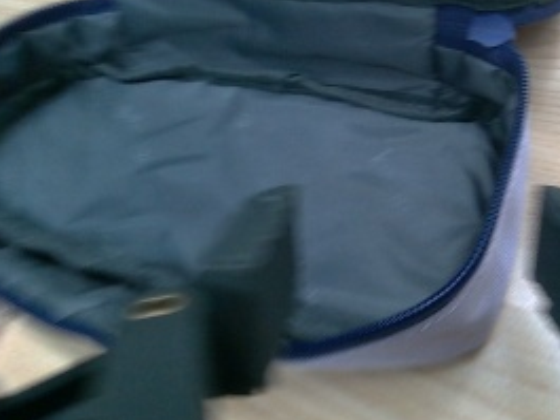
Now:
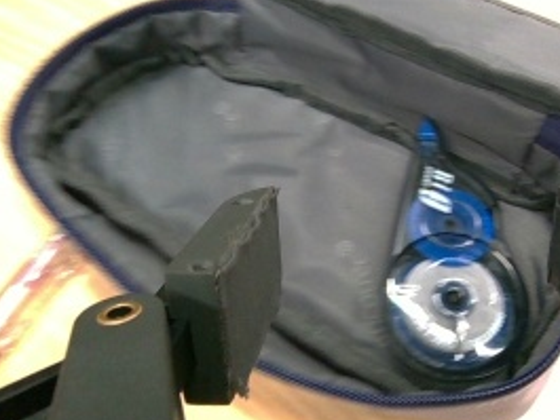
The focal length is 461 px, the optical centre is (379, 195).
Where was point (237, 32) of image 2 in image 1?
[124, 31]
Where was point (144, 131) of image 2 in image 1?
[45, 154]
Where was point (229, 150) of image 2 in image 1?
[135, 151]
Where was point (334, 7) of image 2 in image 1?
out of view
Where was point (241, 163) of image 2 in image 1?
[149, 160]
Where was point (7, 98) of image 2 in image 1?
out of view
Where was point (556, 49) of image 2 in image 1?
out of view
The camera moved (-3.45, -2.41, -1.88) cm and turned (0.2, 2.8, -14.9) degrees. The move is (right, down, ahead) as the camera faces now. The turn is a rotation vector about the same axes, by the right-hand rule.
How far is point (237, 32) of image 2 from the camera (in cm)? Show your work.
Match in image 1: (124, 31)
Lens distortion: small
With the camera's turn undone = (124, 31) rotated by (-0.2, -2.8, 14.9) degrees = (147, -36)
Parallax in x = 147 - 237 = -90 px
Pixels from centre = 147 - 379 = -232 px
Depth = (focal length × move right - pixels from centre × move ahead) / parallax = (461 × (-3.45) - (-232) × (-1.88)) / (-90) = (-1590.45 - 436.16) / (-90) = -2026.61 / (-90) = 22.5 cm
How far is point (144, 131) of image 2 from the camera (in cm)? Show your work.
Match in image 1: (45, 154)
Lens distortion: small
With the camera's turn undone = (45, 154) rotated by (-0.2, -2.8, 14.9) degrees = (33, 64)
Parallax in x = 33 - 144 = -111 px
Pixels from centre = 33 - 379 = -346 px
Depth = (focal length × move right - pixels from centre × move ahead) / parallax = (461 × (-3.45) - (-346) × (-1.88)) / (-111) = (-1590.45 - 650.48) / (-111) = -2240.93 / (-111) = 20.2 cm
